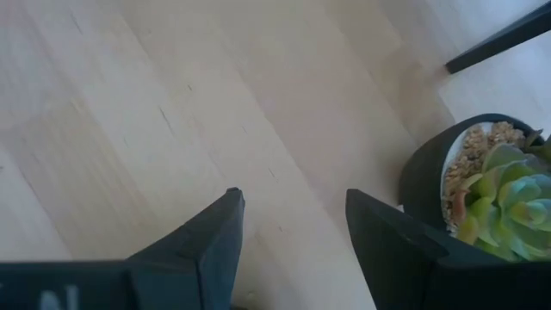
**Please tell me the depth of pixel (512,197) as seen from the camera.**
Approx. 0.131 m

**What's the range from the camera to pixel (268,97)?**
Approx. 0.200 m

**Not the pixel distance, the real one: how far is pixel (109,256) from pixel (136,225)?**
Approx. 0.022 m

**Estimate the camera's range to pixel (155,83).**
Approx. 0.185 m

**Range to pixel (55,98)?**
Approx. 0.170 m

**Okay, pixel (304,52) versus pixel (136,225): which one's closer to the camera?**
Pixel (136,225)

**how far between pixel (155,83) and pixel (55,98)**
Approx. 0.059 m

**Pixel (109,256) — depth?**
Approx. 0.161 m

